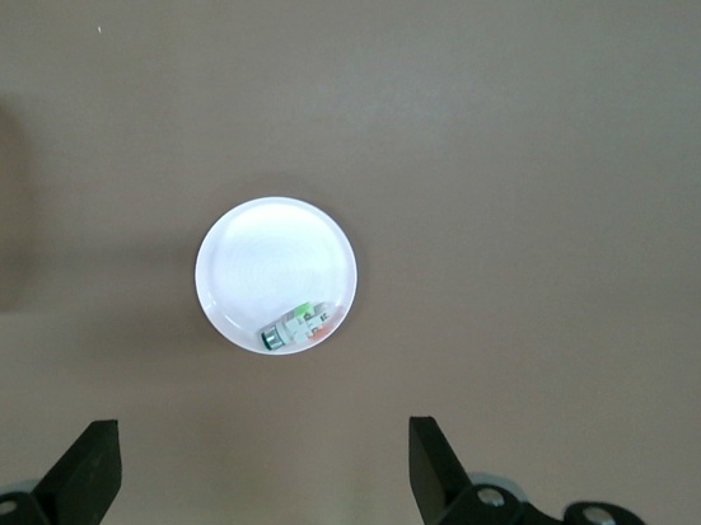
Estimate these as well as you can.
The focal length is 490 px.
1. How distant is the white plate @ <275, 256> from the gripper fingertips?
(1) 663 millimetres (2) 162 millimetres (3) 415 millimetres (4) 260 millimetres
(3) 415 millimetres
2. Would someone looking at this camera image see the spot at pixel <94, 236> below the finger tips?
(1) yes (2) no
(2) no
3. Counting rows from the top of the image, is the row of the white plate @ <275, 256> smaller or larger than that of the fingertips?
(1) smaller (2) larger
(1) smaller
